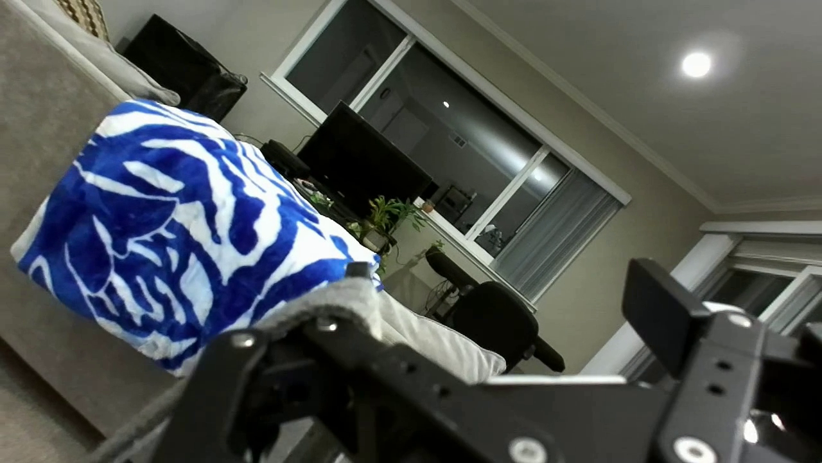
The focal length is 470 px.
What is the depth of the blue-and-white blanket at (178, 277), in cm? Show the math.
Real size ≈ 45.2 cm
Opposite edges: (130, 344), (264, 160)
Apparent size = √((264 − 130)² + (344 − 160)²) = 228 px
Distance from the camera = focal length × real size ÷ apparent size = 470 × 45.2 ÷ 228 = 93.2 cm
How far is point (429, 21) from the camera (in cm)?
406.9
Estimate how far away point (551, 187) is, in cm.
404.7
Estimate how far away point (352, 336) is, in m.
0.110
